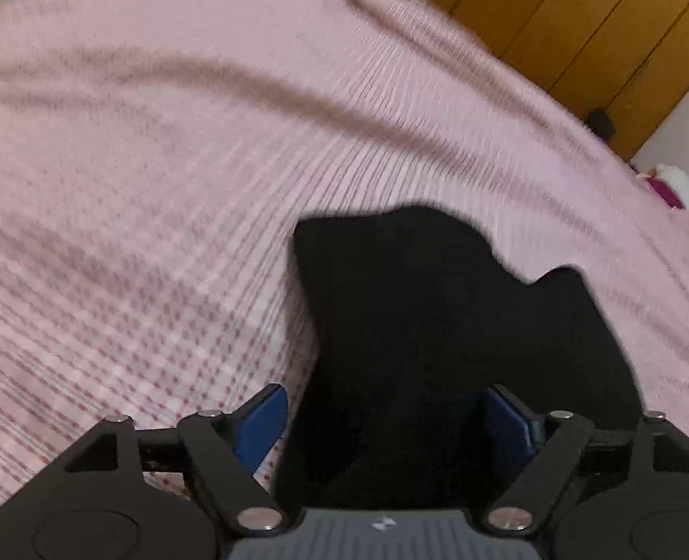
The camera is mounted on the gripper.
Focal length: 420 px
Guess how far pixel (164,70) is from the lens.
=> Approximately 0.28 meters
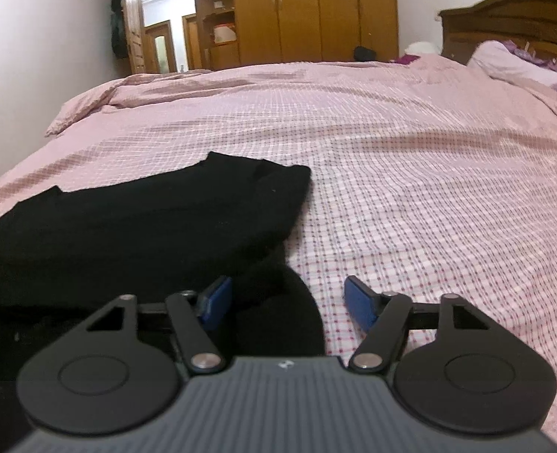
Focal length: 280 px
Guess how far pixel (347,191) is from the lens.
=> Approximately 0.25 meters
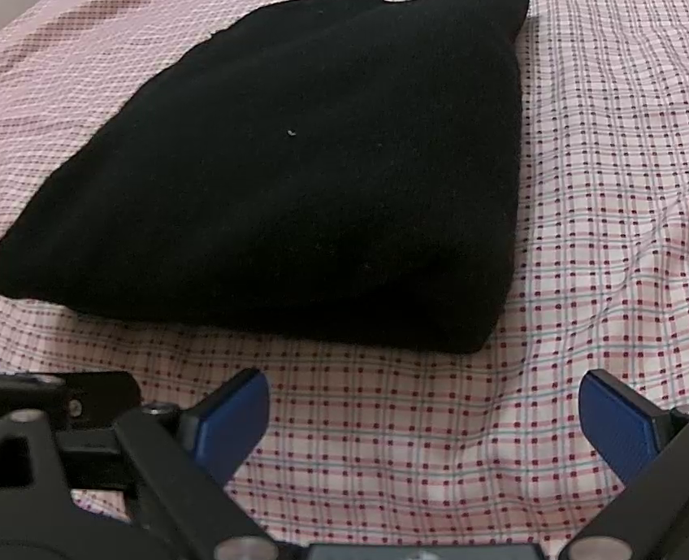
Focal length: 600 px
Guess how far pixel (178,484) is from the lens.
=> Approximately 0.07 meters
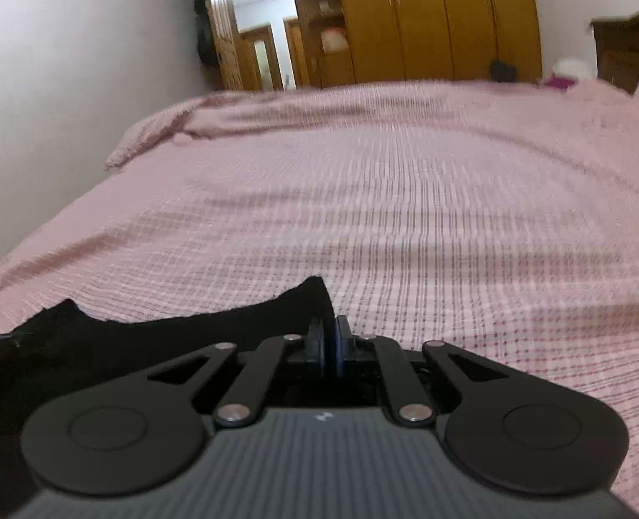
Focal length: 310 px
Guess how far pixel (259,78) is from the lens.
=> Approximately 2.87 meters
